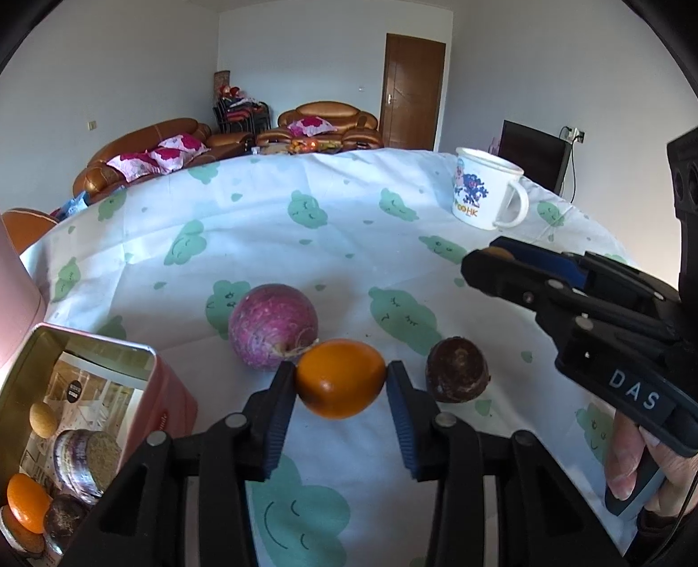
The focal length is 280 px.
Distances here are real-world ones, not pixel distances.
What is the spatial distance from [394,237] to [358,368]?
21.0 cm

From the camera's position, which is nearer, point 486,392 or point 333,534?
point 333,534

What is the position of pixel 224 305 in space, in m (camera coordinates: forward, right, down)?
(0.196, -0.096, 0.016)

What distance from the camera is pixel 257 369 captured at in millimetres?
155

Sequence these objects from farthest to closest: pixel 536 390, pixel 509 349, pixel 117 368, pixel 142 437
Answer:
pixel 509 349
pixel 536 390
pixel 117 368
pixel 142 437

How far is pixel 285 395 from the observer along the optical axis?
0.094 meters

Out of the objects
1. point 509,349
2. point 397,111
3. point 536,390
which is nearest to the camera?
point 536,390

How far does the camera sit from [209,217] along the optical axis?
28.3 centimetres

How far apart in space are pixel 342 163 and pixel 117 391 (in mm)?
366

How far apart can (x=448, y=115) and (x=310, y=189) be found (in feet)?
13.432

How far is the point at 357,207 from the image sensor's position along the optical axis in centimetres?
34.7

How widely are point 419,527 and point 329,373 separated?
3.60 inches

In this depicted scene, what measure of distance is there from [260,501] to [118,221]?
0.330 metres

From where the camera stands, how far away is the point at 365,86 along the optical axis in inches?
128.16

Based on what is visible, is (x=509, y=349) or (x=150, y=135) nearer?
(x=509, y=349)

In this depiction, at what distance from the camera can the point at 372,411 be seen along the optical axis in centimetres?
14.0

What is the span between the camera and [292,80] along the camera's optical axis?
10.454 ft

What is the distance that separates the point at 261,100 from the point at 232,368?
4.480 meters

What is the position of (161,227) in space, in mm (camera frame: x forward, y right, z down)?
(258, -216, -68)

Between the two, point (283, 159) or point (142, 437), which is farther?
point (283, 159)

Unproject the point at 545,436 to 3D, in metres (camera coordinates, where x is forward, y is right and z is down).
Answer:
(0.121, 0.128, 0.096)

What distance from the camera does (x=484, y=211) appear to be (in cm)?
32.6

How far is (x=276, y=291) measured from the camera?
0.145 metres
